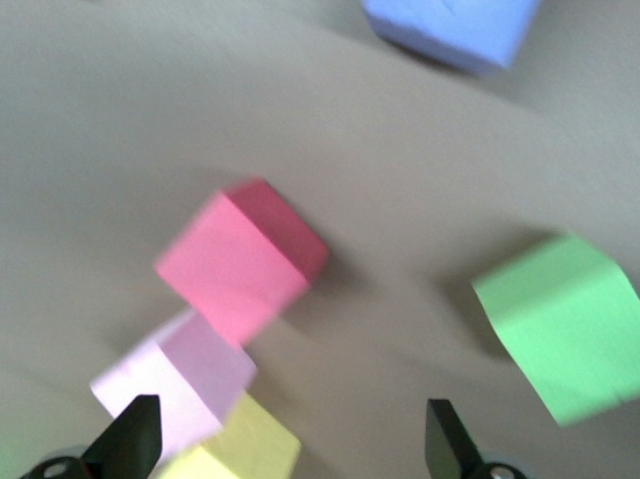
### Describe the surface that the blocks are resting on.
The blocks are on a plain, smooth-looking grey surface.

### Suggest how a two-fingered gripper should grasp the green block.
Grip it gently by opposite sides.

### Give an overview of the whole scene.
Several colored blocks sit on a plain grey surface, seen from above in a slightly blurry view. Pink, lavender and yellow blocks are clustered toward the lower left, while a green block is on the right and a blue one is partly cut off at the top. Two black gripper fingers are visible at the bottom edge.

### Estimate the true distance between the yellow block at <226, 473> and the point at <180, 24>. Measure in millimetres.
259

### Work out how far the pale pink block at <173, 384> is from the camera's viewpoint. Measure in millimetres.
249

